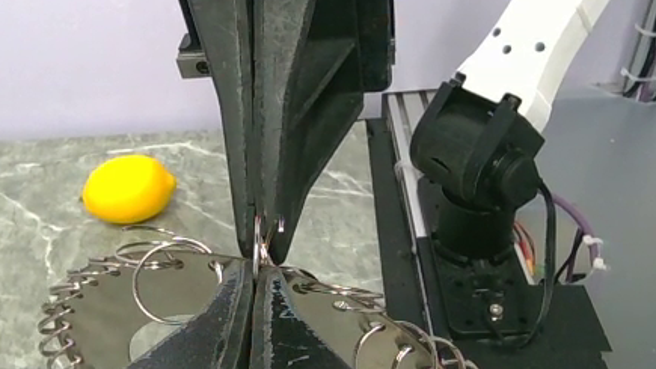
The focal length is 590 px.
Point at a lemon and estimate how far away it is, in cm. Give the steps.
Location: (128, 190)
Edges: (83, 189), (174, 189)
Size in pixels = 174 - 83 = 91 px
Actual size ≈ 8.7 cm
Distance = focal length * actual size / size in pixels = 590 * 8.7 / 91 = 56.4 cm
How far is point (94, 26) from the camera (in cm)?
70.6
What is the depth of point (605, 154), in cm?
61.1
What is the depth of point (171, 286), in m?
0.161
